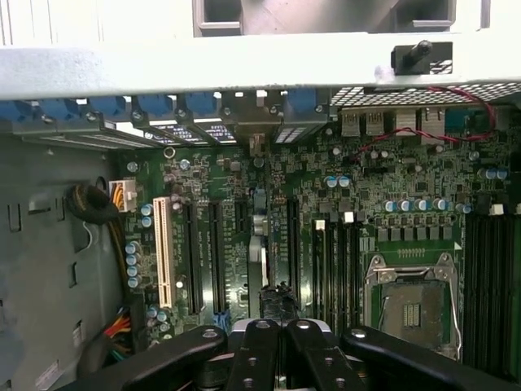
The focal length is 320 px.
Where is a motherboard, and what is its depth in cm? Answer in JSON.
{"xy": [387, 236], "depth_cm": 25.5}
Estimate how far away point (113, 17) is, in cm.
26.6
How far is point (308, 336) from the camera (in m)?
0.10
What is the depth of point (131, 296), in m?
0.25
